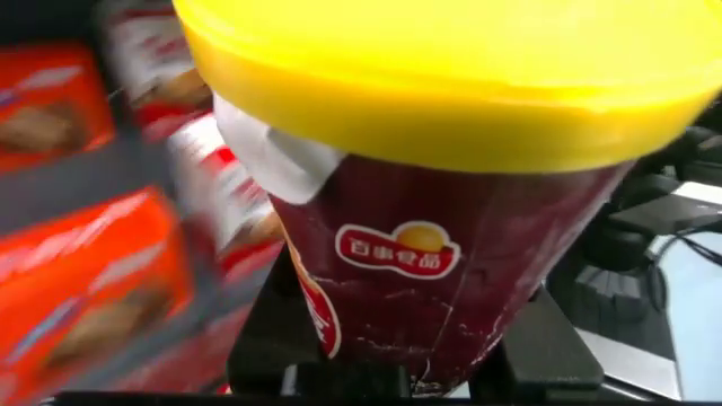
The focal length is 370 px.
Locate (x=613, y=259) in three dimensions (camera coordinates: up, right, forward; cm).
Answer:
(-7.7, 35.5, 52.8)

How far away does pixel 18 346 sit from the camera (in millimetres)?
228

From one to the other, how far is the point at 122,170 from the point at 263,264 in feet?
0.673

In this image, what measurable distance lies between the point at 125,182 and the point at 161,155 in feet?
0.189

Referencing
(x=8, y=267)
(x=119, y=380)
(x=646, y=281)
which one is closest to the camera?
(x=8, y=267)

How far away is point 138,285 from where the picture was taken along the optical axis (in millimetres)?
267

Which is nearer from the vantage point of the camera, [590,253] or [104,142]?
[104,142]

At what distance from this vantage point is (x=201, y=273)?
0.331 metres

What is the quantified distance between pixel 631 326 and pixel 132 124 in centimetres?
68.0

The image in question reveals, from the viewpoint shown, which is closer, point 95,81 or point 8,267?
point 8,267

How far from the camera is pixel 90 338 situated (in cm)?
26.5

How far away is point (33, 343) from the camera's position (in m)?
0.234

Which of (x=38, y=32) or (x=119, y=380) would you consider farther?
(x=38, y=32)

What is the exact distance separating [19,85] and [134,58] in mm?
100

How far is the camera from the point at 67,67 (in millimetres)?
361

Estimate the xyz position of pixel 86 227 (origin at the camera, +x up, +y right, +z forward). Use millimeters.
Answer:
(-13, -171, 227)

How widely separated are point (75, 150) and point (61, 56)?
9.8 centimetres

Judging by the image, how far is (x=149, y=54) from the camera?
38.8 cm

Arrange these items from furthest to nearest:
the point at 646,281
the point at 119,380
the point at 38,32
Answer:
the point at 646,281 > the point at 38,32 > the point at 119,380

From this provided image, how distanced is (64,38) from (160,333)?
12.41 inches

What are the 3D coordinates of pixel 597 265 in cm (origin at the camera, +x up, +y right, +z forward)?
(-8.7, 34.3, 54.4)

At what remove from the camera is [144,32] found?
1.227 feet

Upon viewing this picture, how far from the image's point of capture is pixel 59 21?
0.363 m
